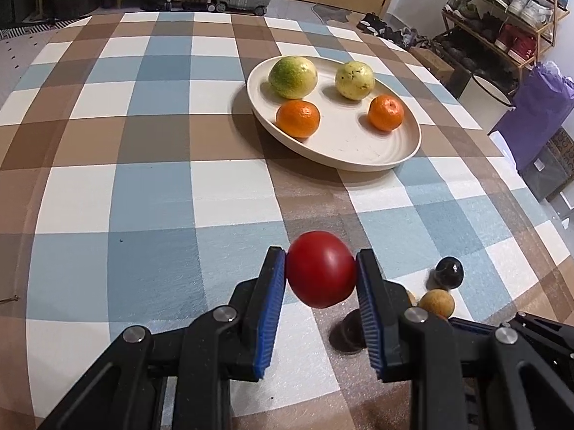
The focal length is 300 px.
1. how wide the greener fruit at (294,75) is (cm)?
4.9 cm
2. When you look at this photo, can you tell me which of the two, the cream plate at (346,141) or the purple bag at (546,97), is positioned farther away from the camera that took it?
the purple bag
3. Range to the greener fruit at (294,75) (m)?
0.295 m
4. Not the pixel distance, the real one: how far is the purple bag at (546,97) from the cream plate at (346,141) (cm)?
124.1 cm
